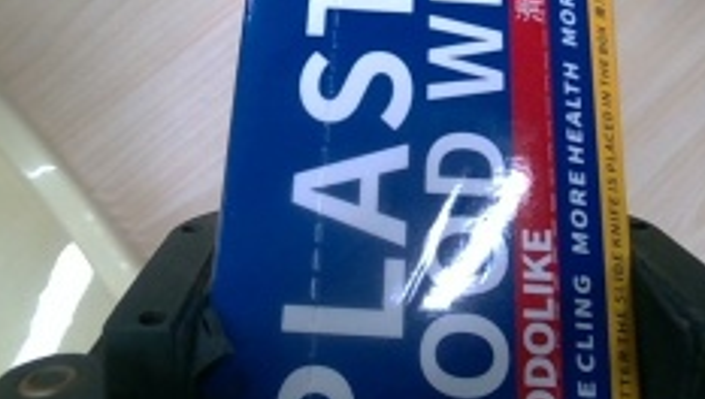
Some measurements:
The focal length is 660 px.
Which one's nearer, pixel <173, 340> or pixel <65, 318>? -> Pixel <173, 340>
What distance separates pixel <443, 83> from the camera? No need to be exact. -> Around 9 cm
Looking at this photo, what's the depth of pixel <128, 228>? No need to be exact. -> Around 31 cm
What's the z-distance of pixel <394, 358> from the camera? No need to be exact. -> Around 8 cm
